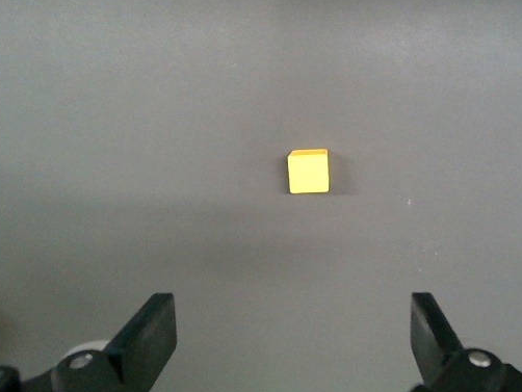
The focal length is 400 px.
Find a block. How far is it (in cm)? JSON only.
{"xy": [309, 171], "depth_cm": 51.9}
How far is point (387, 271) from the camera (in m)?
0.594
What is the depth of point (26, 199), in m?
0.600
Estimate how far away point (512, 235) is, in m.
0.575
